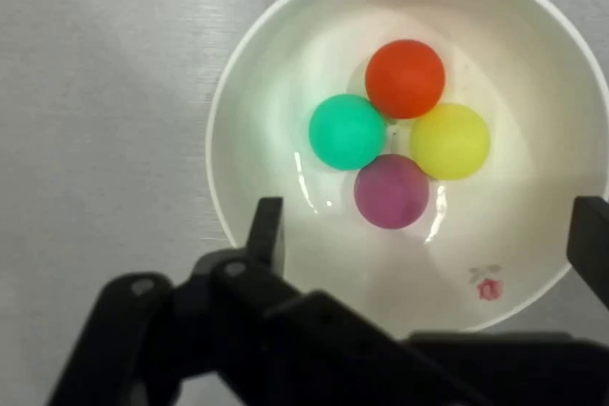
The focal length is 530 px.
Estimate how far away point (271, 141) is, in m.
0.283
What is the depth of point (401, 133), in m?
0.276
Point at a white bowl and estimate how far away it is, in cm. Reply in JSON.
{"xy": [530, 232], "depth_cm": 25.0}
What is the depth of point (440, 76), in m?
0.257
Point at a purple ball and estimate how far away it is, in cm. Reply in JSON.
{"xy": [390, 192], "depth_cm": 26.9}
